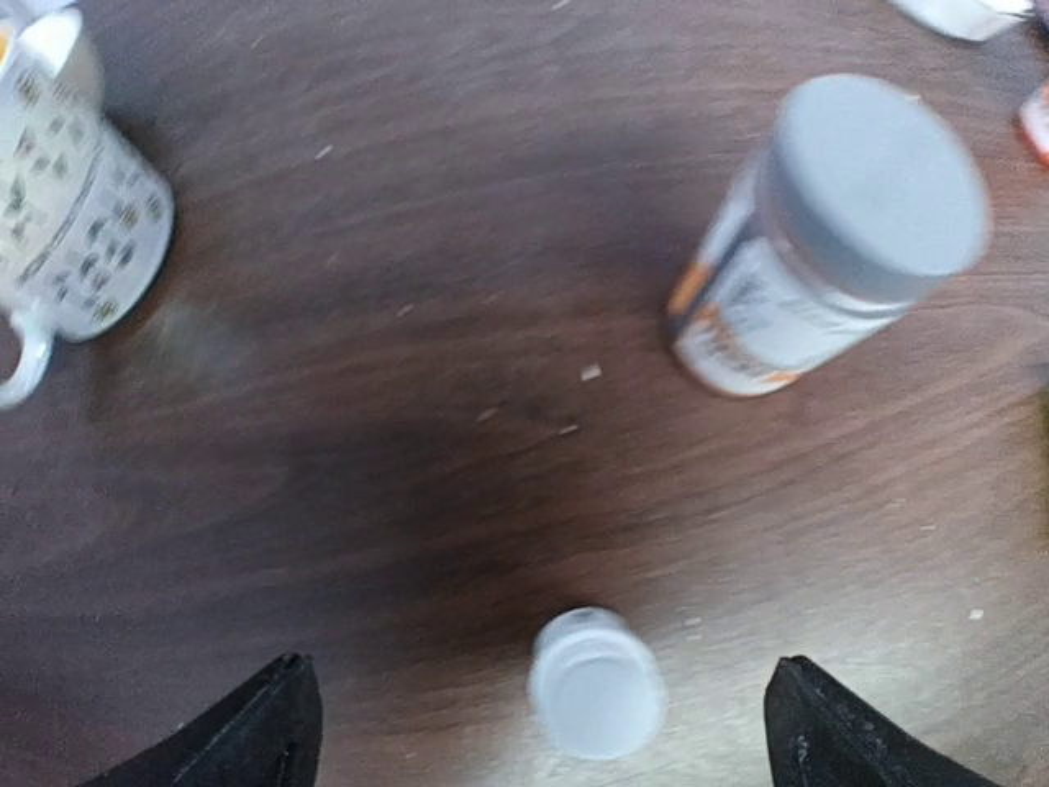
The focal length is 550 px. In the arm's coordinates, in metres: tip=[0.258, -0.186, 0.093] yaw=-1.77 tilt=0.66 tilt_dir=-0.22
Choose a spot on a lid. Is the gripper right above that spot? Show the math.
Lid: pixel (876, 187)
Spot straight below the gripper: (542, 657)
Error right in the picture ≈ 0.065 m
Error up in the picture ≈ 0.094 m
Picture right, in the arm's axes = (cos(yaw), sin(yaw)) = (cos(-1.77), sin(-1.77)) = (-0.198, -0.980)
Picture up, in the arm's axes = (-sin(yaw), cos(yaw)) = (0.980, -0.198)
Move = error right × picture right + error up × picture up = 0.065 × (-0.198, -0.980) + 0.094 × (0.980, -0.198) = (0.079, -0.082) m
New position = tip + move = (0.258, -0.186) + (0.079, -0.082) = (0.337, -0.268) m
Length of the move = √(0.079² + (-0.082)²) = 0.114 m
Lined up (within 0.02 m)? 0.114 ≥ 0.02, so no
